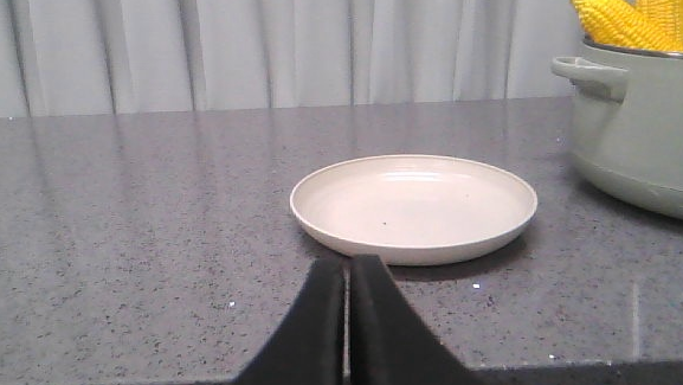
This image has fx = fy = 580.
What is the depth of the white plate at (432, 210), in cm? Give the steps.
Real span ≈ 18.8 cm
Endpoints: (291, 210), (534, 210)
Span in the image = 534 − 291 = 243 px
Distance from the camera = focal length × real span ÷ span in the image = 580 × 18.8 ÷ 243 = 44.9 cm
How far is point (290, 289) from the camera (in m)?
0.396
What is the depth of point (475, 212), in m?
0.480
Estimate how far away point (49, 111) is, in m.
0.921
